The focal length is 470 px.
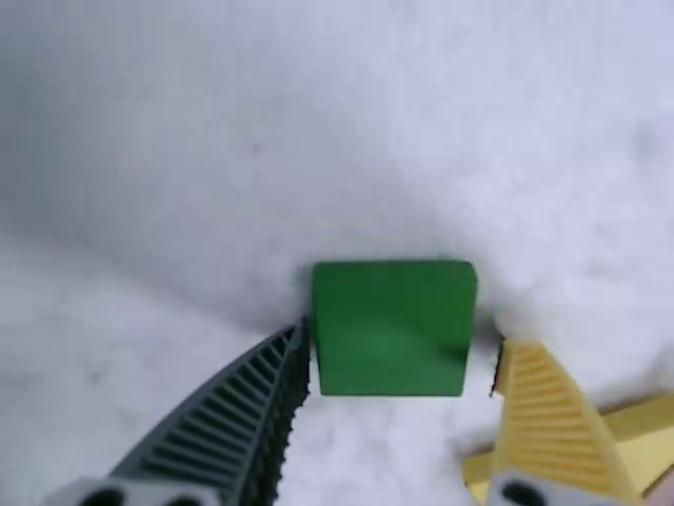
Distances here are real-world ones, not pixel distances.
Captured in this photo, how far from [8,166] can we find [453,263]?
97 mm

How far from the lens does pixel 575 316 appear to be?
0.375 ft

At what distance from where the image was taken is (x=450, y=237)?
0.104 m

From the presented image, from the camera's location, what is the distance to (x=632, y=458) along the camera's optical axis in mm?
124

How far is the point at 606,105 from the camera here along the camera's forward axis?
88mm

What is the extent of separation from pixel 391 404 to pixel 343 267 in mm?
49

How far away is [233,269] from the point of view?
0.364 ft

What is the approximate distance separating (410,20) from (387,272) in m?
0.050

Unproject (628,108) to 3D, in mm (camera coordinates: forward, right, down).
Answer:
(88, 54, -27)

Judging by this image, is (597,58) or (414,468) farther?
(414,468)

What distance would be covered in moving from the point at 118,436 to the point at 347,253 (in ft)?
0.313

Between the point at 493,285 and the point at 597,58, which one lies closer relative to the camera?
the point at 597,58

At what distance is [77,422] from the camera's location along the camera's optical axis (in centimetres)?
14.2

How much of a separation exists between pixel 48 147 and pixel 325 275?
0.205 feet

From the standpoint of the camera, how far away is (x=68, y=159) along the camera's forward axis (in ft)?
0.323

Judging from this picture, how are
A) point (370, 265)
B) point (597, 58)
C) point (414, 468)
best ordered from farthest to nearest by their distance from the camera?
point (414, 468), point (370, 265), point (597, 58)

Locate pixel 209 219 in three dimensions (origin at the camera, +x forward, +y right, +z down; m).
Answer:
(0.104, -0.028, -0.007)

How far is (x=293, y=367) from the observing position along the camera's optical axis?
10.7 centimetres

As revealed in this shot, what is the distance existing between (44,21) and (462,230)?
89 millimetres

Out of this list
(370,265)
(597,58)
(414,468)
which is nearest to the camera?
(597,58)

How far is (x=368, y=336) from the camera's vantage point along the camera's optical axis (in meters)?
0.107

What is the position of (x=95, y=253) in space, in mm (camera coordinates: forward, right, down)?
(110, -56, 0)

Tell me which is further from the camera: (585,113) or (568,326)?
(568,326)
